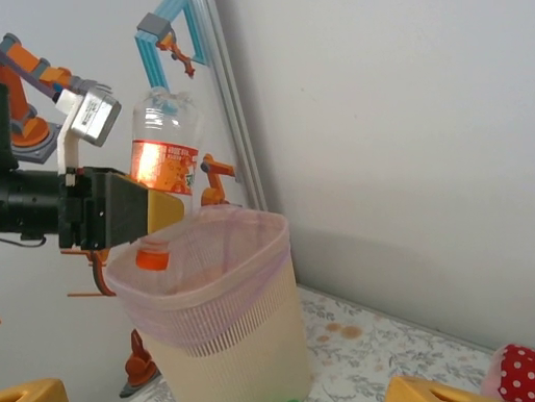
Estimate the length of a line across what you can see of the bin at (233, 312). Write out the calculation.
True size ≈ 22.9 cm
Opposite edges: (155, 360), (295, 278)
Size in the image = √((295 - 155)² + (360 - 278)²) = 162 px
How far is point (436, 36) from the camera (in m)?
0.55
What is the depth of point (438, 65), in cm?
56.1
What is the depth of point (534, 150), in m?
0.52
